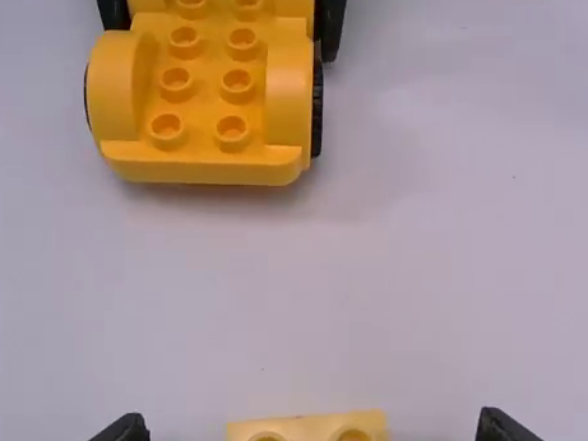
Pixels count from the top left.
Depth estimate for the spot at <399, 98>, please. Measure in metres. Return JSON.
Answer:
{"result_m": 0.171}
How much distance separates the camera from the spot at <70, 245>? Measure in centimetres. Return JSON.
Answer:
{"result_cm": 13.8}
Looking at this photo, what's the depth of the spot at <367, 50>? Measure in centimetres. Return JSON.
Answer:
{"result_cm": 18.2}
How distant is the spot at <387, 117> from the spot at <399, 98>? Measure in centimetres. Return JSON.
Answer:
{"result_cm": 1.0}
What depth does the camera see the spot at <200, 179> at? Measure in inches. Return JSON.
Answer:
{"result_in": 5.3}
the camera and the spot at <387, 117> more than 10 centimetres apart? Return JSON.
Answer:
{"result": true}
